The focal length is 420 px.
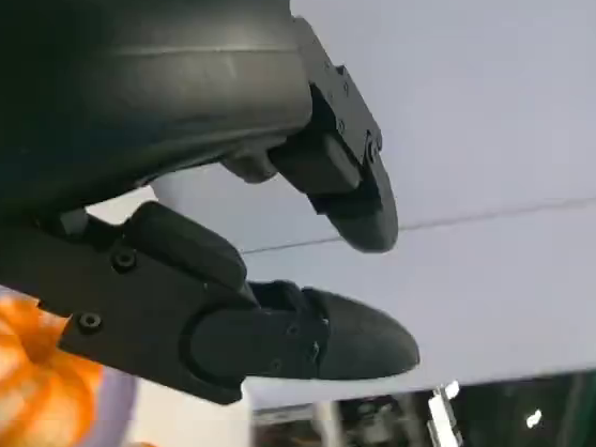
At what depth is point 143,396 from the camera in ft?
1.377

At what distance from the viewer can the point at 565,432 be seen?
2792mm

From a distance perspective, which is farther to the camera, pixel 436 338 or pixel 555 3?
pixel 436 338

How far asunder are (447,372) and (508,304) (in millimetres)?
181

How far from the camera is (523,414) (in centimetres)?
289.6

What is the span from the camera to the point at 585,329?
0.734 metres

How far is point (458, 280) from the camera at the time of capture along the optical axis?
67.8cm

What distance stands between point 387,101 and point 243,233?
0.278 m

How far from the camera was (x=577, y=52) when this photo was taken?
1.614 ft

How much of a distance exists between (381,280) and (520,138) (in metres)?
0.293

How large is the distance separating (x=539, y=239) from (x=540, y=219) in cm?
3.7

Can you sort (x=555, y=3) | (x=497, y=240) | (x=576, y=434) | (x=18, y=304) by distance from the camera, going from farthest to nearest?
1. (x=576, y=434)
2. (x=497, y=240)
3. (x=555, y=3)
4. (x=18, y=304)

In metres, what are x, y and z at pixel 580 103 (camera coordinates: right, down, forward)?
(0.364, -0.156, 0.526)

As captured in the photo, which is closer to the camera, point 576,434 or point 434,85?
point 434,85

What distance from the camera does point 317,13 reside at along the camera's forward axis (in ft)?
1.547

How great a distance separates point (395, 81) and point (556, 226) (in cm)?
34.9

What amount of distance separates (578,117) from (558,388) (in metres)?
2.951

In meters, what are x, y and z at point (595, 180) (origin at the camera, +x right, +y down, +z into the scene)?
(0.430, -0.063, 0.585)

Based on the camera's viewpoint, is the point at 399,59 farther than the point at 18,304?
Yes

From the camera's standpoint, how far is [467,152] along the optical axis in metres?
0.564

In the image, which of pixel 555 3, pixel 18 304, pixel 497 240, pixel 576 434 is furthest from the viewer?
pixel 576 434

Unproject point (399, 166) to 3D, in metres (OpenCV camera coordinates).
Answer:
(0.140, -0.079, 0.576)

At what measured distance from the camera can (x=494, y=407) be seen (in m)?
2.883
